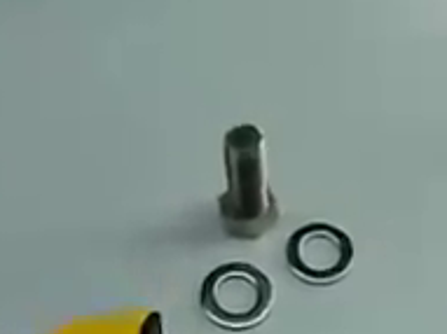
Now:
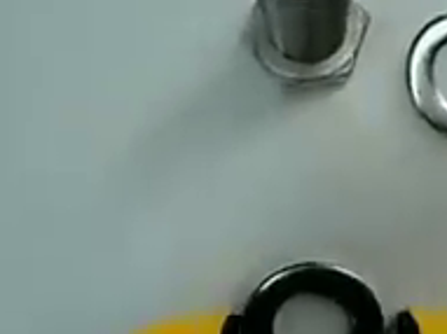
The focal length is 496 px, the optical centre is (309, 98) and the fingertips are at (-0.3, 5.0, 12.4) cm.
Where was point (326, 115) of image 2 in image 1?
[242, 248]
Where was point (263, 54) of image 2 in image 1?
[226, 211]
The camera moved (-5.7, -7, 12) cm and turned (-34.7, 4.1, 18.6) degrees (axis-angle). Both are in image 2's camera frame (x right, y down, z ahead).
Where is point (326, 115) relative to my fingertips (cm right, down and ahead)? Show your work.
In image 1: (242, 248)
Lens distortion: too large to triangulate
Depth ≈ 13.2 cm
Right of the camera = (x − centre x) × depth / focal length = (326 − 309) × 13.2 / 496 = 0.5 cm
Down from the camera = (y − centre y) × depth / focal length = (115 − 98) × 13.2 / 496 = 0.5 cm
Offset = (right, down, depth) − fingertips = (0.5, 0.5, 13.2) − (-0.3, 5.0, 12.4) = (0.8, -4.5, 0.8) cm
Would closing now pinch that exact spot? no
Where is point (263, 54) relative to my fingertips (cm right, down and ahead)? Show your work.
In image 1: (226, 211)
Lens distortion: too large to triangulate
Depth ≈ 13.2 cm
Right of the camera = (x − centre x) × depth / focal length = (263 − 309) × 13.2 / 496 = -1.2 cm
Down from the camera = (y − centre y) × depth / focal length = (54 − 98) × 13.2 / 496 = -1.2 cm
Offset = (right, down, depth) − fingertips = (-1.2, -1.2, 13.2) − (-0.3, 5.0, 12.4) = (-0.9, -6.2, 0.8) cm
Would closing now pinch that exact spot? no
